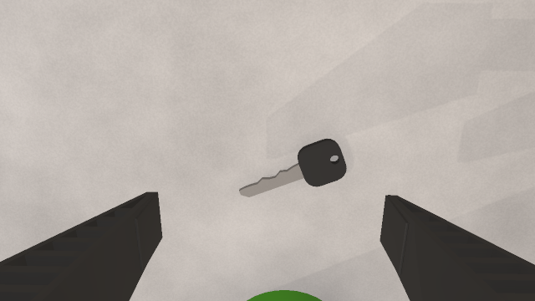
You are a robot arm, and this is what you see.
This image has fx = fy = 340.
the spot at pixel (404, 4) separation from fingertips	94 millimeters
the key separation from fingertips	36 millimeters
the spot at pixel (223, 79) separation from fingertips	59 millimeters
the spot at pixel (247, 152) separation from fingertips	39 millimeters
